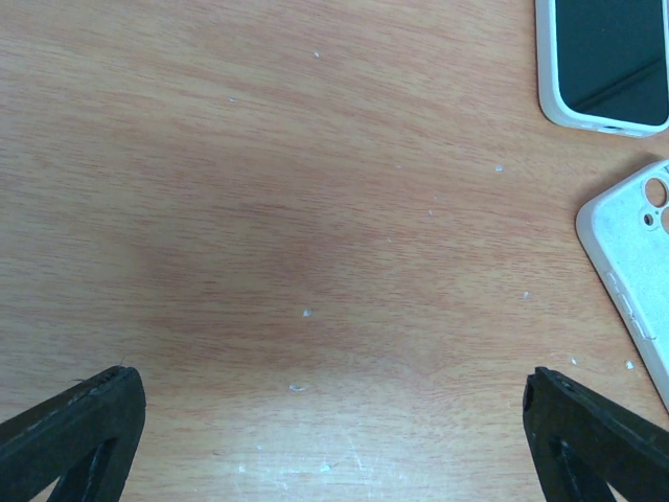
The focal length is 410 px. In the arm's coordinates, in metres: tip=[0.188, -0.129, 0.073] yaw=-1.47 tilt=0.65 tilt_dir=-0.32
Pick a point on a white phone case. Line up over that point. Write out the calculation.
White phone case: at (554, 107)
Going straight down, the gripper lands at: (283, 356)
Offset right in the picture ~ 0.126 m
Offset up in the picture ~ 0.116 m
Picture right, in the arm's axes = (cos(yaw), sin(yaw)) = (cos(-1.47), sin(-1.47)) = (0.101, -0.995)
Picture up, in the arm's axes = (-sin(yaw), cos(yaw)) = (0.995, 0.101)
Move = offset right * picture right + offset up * picture up = 0.126 * (0.101, -0.995) + 0.116 * (0.995, 0.101) = (0.128, -0.114) m
Goal = tip + move = (0.188, -0.129) + (0.128, -0.114) = (0.316, -0.243) m
Distance to move = sqrt(0.128**2 + (-0.114)**2) = 0.171 m
Lined up before the move (within 0.02 m)? 0.171 >= 0.02, so no
